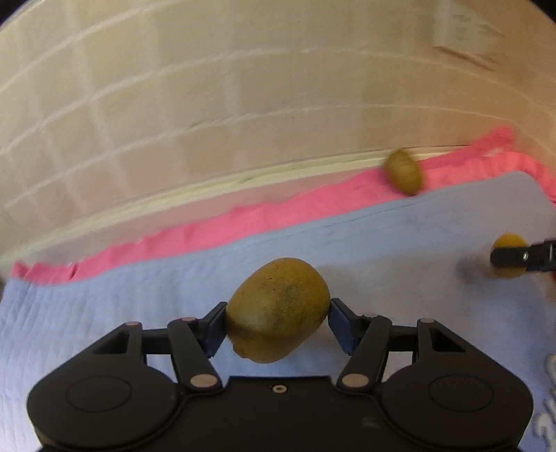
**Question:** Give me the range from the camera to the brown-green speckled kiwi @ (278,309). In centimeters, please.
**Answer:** Roughly 12.3 cm from the viewpoint.

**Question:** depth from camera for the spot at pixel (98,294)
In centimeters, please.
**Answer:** It's roughly 24.0 cm from the lens.

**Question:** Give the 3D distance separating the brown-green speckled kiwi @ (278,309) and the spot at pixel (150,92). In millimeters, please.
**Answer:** Just about 247 mm.

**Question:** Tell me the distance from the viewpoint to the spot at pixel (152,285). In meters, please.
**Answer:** Its depth is about 0.255 m.

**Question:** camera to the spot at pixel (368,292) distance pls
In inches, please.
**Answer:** It's 9.8 in away.

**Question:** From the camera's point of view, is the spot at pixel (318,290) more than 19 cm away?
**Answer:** no

